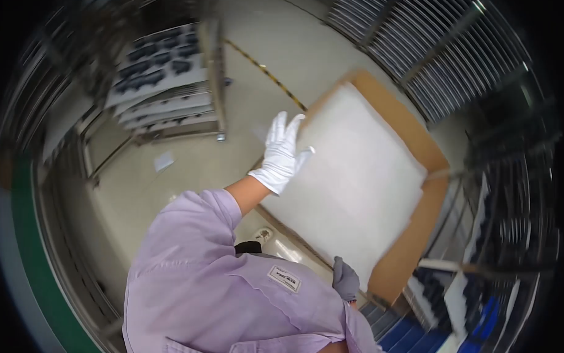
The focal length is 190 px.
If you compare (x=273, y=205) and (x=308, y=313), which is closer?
(x=308, y=313)

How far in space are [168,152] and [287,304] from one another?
1.384 metres

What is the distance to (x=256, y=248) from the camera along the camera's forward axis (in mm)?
1038

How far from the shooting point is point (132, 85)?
0.613 meters

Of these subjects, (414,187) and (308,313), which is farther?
(414,187)

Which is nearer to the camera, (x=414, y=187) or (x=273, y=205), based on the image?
(x=273, y=205)

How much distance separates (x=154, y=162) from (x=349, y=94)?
1.405m

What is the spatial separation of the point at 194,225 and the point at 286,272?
150 millimetres

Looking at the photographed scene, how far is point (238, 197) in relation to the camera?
36.9cm

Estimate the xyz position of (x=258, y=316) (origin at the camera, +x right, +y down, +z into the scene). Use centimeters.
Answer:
(-2.3, 14.0, 15.0)

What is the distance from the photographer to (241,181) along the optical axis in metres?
0.377

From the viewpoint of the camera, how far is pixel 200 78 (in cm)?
73.7

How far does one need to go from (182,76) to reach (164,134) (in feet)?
1.881

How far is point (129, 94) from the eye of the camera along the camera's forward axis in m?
0.624

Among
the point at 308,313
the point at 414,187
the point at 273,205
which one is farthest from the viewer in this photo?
the point at 414,187

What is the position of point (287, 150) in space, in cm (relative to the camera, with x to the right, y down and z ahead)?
(1.1, -5.3, 38.1)

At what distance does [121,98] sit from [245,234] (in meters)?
1.102

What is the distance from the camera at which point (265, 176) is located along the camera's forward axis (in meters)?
0.371

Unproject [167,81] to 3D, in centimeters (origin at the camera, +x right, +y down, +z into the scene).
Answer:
(-53.7, -45.5, 68.5)

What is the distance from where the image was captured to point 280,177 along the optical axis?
375 millimetres

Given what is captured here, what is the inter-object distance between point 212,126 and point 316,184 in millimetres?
877

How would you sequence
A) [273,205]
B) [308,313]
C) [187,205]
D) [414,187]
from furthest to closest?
[414,187], [273,205], [187,205], [308,313]

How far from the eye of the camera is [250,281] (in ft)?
0.611
